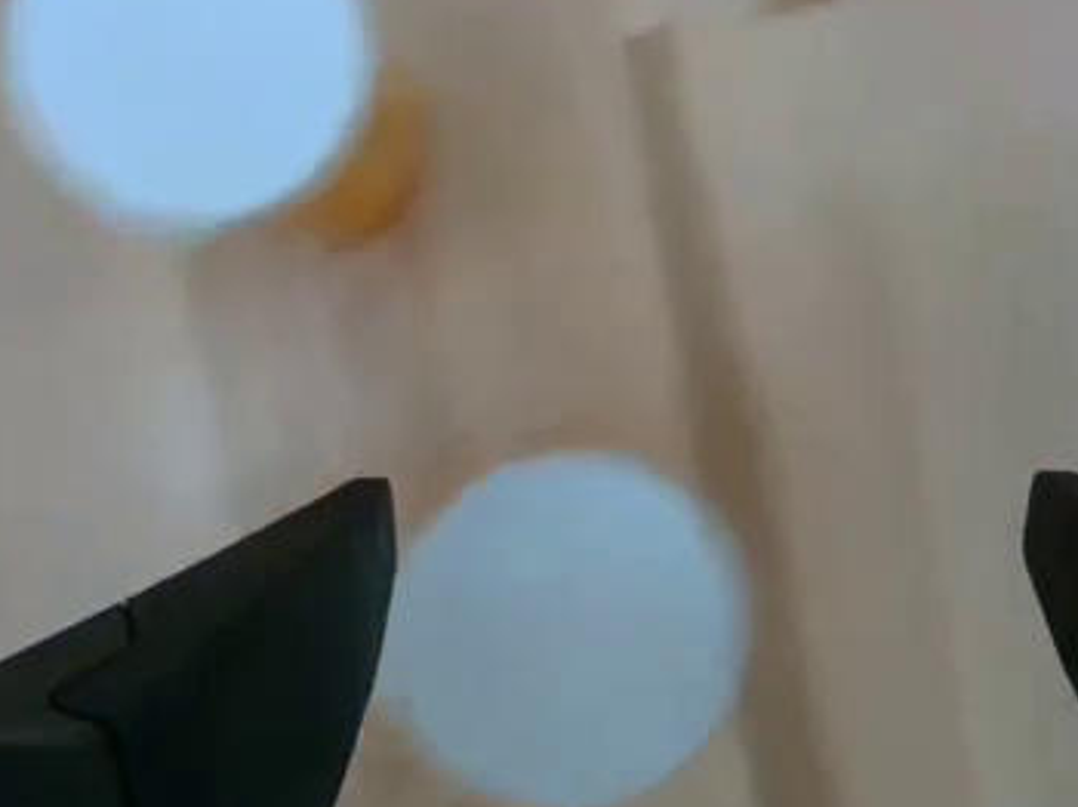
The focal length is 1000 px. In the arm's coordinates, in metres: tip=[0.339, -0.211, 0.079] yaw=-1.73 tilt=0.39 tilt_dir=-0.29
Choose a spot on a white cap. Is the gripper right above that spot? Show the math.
White cap: pixel (189, 20)
Where the gripper would land: (693, 507)
Gap right in the picture ~ -0.065 m
Gap up in the picture ~ 0.062 m
Picture right, in the arm's axes = (cos(yaw), sin(yaw)) = (cos(-1.73), sin(-1.73)) = (-0.159, -0.987)
Picture up, in the arm's axes = (-sin(yaw), cos(yaw)) = (0.987, -0.159)
Move = gap right * picture right + gap up * picture up = -0.065 * (-0.159, -0.987) + 0.062 * (0.987, -0.159) = (0.072, 0.054) m
Goal = tip + move = (0.339, -0.211) + (0.072, 0.054) = (0.411, -0.157) m
Distance to move = sqrt(0.072**2 + 0.054**2) = 0.090 m
Lined up (within 0.02 m)? 0.090 >= 0.02, so no
